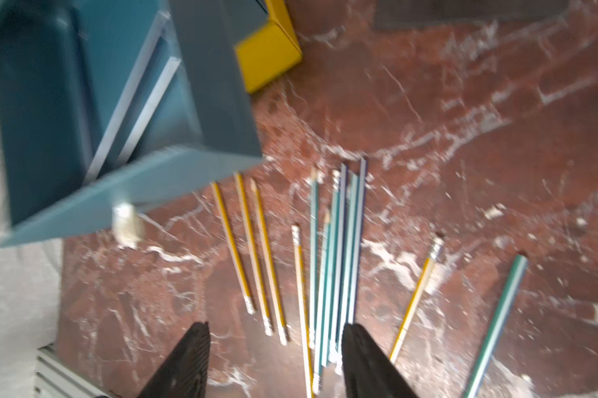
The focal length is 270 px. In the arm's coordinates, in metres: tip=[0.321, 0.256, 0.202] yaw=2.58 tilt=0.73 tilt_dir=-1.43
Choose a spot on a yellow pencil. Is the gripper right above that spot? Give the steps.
Yellow pencil: at (258, 197)
Spot straight below the gripper: (375, 249)
Error right in the picture ≈ -0.134 m
Error up in the picture ≈ 0.047 m
Picture right, in the arm's axes = (cos(yaw), sin(yaw)) = (cos(2.58), sin(2.58)) = (-0.846, 0.533)
Picture up, in the arm's axes = (-sin(yaw), cos(yaw)) = (-0.533, -0.846)
Move = error right × picture right + error up × picture up = -0.134 × (-0.846, 0.533) + 0.047 × (-0.533, -0.846) = (0.088, -0.111) m
Goal = tip + move = (0.321, 0.256) + (0.088, -0.111) = (0.409, 0.145) m
Length of the move = √(0.088² + (-0.111)²) = 0.142 m
Lined up (within 0.02 m)? 0.142 ≥ 0.02, so no
